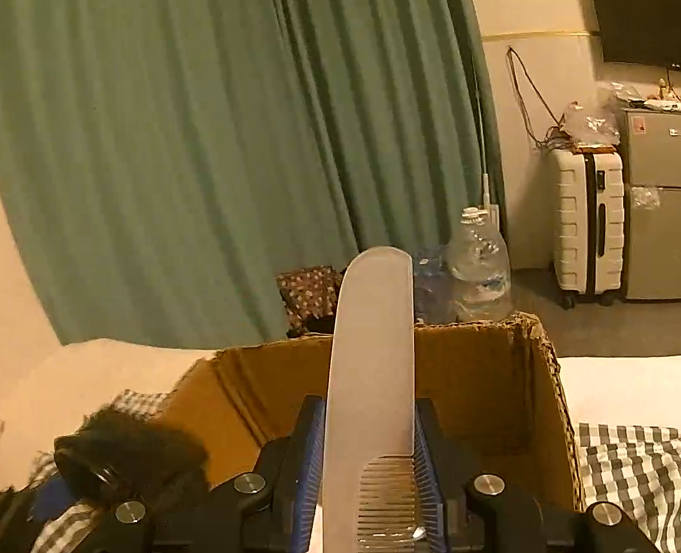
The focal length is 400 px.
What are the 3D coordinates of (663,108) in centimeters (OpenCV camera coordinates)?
(118.1, -66.4, 101.5)

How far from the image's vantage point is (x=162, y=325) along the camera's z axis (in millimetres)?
1130

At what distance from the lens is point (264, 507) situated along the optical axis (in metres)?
0.07

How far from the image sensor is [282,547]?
0.06 m

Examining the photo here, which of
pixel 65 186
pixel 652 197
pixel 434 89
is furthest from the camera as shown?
pixel 434 89

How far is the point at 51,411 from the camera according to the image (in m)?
0.55

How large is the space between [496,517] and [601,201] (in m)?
1.53

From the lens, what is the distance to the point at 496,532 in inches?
2.19

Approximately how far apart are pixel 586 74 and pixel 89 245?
6.511 feet

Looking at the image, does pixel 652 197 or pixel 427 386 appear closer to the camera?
pixel 427 386

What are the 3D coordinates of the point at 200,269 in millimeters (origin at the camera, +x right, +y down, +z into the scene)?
(-472, -30, 1280)

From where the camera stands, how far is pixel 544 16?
1.33m

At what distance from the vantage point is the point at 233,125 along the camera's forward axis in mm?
1446

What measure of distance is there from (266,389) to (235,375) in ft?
0.10

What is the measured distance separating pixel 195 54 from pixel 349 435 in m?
1.52

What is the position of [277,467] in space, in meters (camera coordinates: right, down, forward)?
(-0.015, 0.043, 0.082)

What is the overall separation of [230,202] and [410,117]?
1.01 metres

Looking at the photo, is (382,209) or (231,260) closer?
(231,260)

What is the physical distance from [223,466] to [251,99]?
1610mm

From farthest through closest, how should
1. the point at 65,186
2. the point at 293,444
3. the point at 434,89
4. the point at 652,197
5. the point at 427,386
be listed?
the point at 434,89, the point at 652,197, the point at 65,186, the point at 427,386, the point at 293,444

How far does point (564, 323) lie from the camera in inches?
55.29

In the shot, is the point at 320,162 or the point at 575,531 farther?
the point at 320,162

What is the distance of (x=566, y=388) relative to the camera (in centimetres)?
34.6
